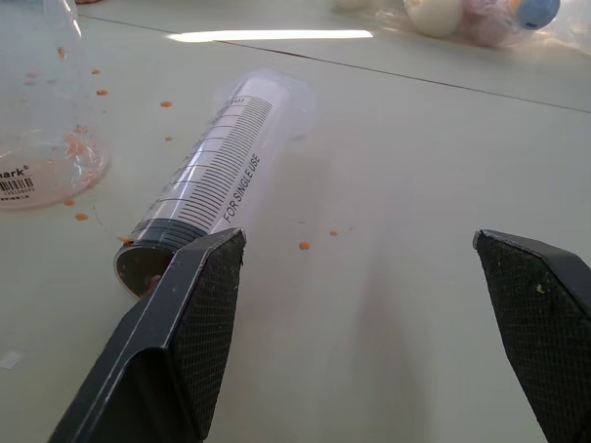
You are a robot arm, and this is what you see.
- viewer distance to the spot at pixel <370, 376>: 12.3 cm
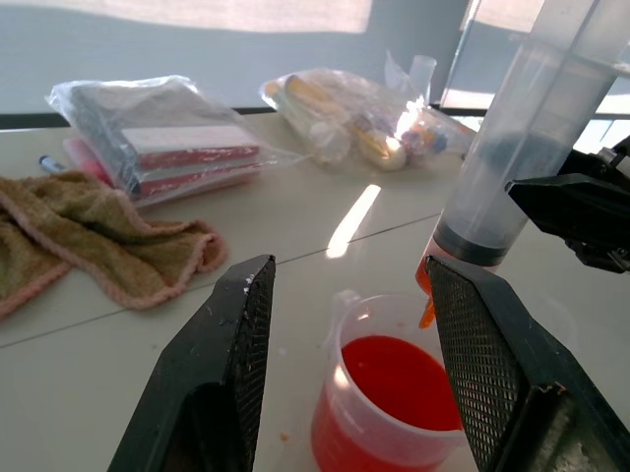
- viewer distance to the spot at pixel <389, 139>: 60.3 cm
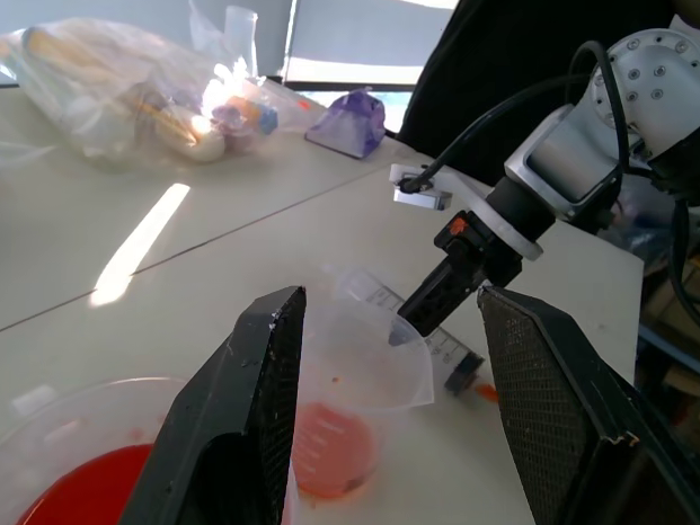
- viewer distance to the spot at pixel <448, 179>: 28.8 cm
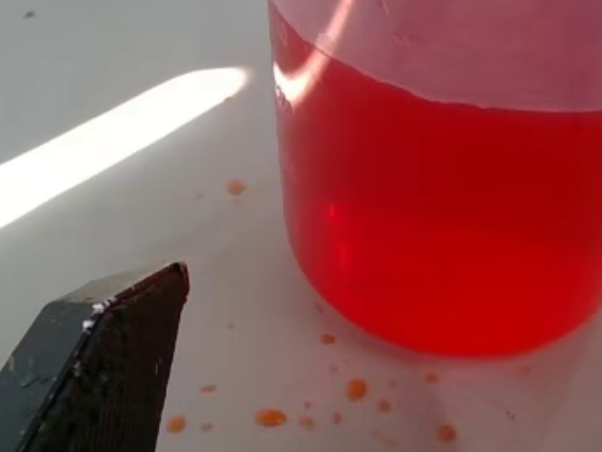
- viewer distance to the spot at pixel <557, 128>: 10.2 cm
